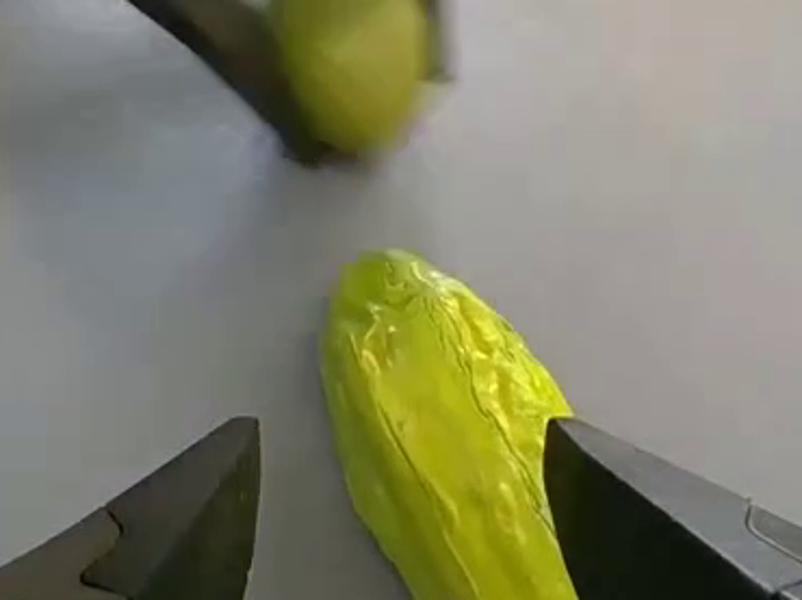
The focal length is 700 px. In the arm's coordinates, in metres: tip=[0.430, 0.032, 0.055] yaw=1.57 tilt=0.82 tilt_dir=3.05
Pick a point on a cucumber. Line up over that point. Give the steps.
Cucumber: at (441, 393)
Where the gripper would land: (401, 504)
Gap right in the picture ~ 0.007 m
Gap up in the picture ~ 0.020 m
Picture right, in the arm's axes = (cos(yaw), sin(yaw)) = (cos(1.57), sin(1.57)) = (0.001, 1.000)
Picture up, in the arm's axes = (-sin(yaw), cos(yaw)) = (-1.000, 0.001)
Move = gap right * picture right + gap up * picture up = 0.007 * (0.001, 1.000) + 0.020 * (-1.000, 0.001) = (-0.020, 0.007) m
New position = tip + move = (0.430, 0.032) + (-0.020, 0.007) = (0.410, 0.039) m
Distance to move = sqrt((-0.020)**2 + 0.007**2) = 0.021 m
Lined up before the move (within 0.02 m)? 0.021 >= 0.02, so no
